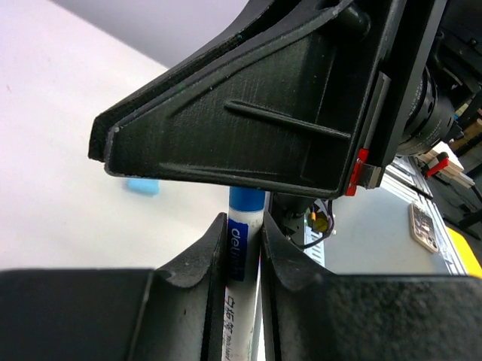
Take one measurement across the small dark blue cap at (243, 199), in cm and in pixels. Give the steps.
True size ~ 1.4 cm
Opposite edges: (229, 198), (264, 201)
Apparent size = sqrt((264 - 229)**2 + (201 - 198)**2) = 35 px
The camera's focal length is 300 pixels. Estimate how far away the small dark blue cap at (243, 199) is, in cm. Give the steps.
Depth = focal length * true size / apparent size = 300 * 1.4 / 35 = 12.0 cm
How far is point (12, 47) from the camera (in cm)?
47.2
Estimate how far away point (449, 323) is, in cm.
3.1
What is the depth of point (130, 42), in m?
0.701
